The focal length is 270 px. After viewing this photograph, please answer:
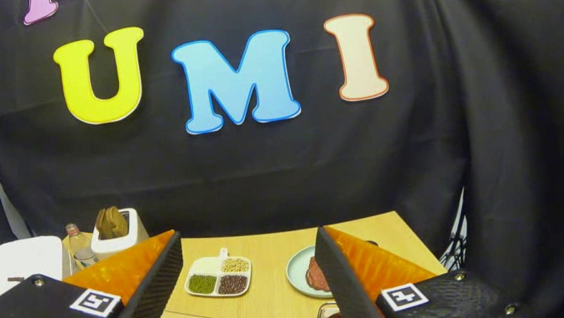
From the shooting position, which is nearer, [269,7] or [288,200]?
[269,7]

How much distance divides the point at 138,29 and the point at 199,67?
24.4 centimetres

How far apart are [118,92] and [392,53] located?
0.90 m

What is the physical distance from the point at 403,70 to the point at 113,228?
1.00 m

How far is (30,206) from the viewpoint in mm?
705

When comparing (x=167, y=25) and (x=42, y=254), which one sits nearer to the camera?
(x=42, y=254)

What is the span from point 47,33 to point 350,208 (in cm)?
128.8

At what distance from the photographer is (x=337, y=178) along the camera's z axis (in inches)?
34.32

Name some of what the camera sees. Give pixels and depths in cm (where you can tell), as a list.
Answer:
- white rice cooker (27, 262)
- chopstick holder (118, 235): 54.2 cm
- bottle (76, 244): 47.6 cm

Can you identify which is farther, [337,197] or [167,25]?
[337,197]

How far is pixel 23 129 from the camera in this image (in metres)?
0.64

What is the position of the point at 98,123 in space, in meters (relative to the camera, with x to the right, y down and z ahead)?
(-0.578, -0.109, 0.709)

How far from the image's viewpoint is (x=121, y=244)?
0.51m

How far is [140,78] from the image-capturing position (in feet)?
2.27

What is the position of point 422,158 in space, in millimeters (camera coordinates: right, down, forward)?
(506, 13, 877)

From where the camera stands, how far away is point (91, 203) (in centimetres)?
78.4

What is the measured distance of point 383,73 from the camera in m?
0.80

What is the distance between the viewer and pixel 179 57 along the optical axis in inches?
27.39
